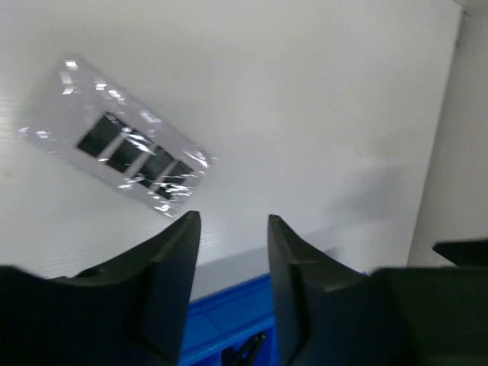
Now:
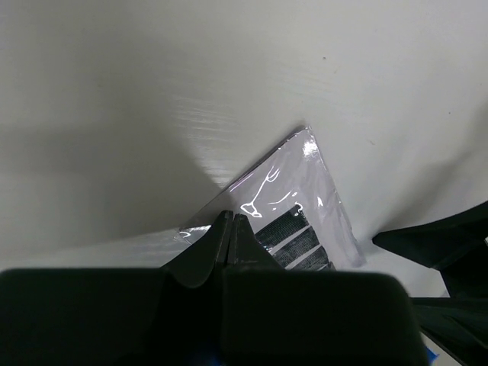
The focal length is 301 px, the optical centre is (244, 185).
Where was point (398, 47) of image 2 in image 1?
[155, 13]
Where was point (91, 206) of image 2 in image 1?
out of view
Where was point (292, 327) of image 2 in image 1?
on the gripper
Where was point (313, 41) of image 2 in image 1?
[86, 13]
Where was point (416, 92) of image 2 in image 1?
[194, 41]
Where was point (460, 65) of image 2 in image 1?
[223, 23]
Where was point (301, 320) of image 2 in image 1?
on the gripper
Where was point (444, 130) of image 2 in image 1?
[248, 68]
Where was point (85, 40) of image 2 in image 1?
out of view
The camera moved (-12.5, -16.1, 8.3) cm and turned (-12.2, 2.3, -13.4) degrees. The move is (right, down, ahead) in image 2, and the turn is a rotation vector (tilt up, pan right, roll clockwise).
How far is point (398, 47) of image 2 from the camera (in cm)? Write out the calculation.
Same point in image 1: (155, 13)
Lens distortion: small
Without the rotation = (155, 13) rotated by (12.2, -2.3, 13.4) degrees = (184, -110)
Disparity in x = 184 - 398 = -214 px
Pixels from centre = 184 - 244 = -60 px
Depth = (focal length · move right - pixels from centre · move ahead) / disparity = (301 · (-12.5) - (-60) · 8.3) / (-214) = (-3762.5 - (-498)) / (-214) = -3264.5 / (-214) = 15.3 cm
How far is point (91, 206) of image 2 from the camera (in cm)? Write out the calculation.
Same point in image 1: out of view, so can't triangulate
Depth by eye ≈ 10.9 cm
